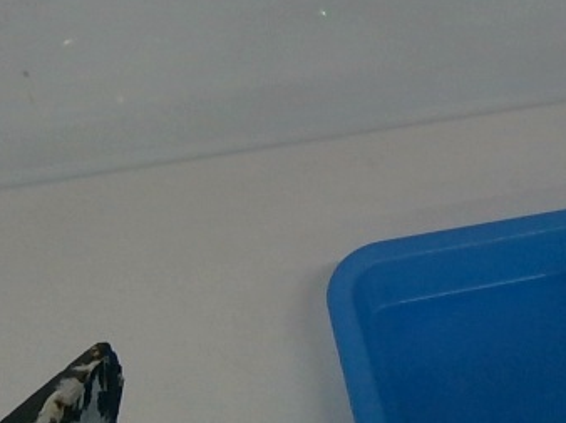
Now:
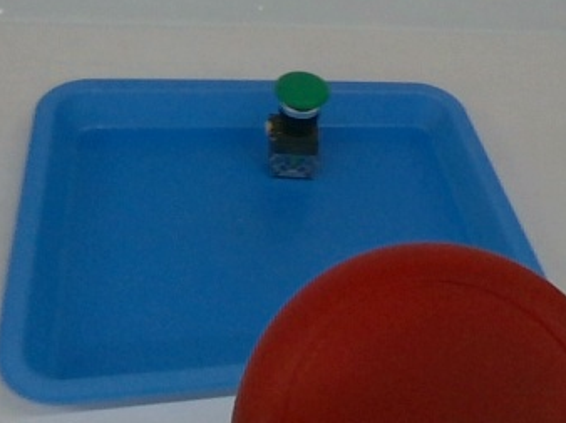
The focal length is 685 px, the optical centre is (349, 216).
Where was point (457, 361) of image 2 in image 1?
out of view
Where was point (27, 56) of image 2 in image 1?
[263, 202]
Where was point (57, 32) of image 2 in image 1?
[285, 160]
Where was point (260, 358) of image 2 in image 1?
on the gripper
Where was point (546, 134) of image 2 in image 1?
out of view
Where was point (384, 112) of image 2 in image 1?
out of view
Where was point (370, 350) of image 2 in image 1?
moved
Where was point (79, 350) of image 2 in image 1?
out of view
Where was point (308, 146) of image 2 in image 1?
out of view
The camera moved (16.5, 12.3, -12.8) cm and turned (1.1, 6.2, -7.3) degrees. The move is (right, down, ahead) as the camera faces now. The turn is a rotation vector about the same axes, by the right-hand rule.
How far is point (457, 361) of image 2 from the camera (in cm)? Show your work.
In image 1: out of view, so can't triangulate
Depth ≈ 6.7 cm
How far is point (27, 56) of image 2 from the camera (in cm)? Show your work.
In image 1: (263, 202)
Lens distortion: small
Without the rotation = (263, 202) rotated by (-1.1, -6.2, 7.3) degrees = (188, 199)
Parallax in x = 188 − 27 = 161 px
Pixels from centre = 188 − 349 = -161 px
Depth = (focal length × move right − pixels from centre × move ahead) ÷ parallax = (685 × 16.5 − (-161) × (-12.8)) ÷ 161 = (11302.5 − 2060.8) ÷ 161 = 9241.7 ÷ 161 = 57.4 cm
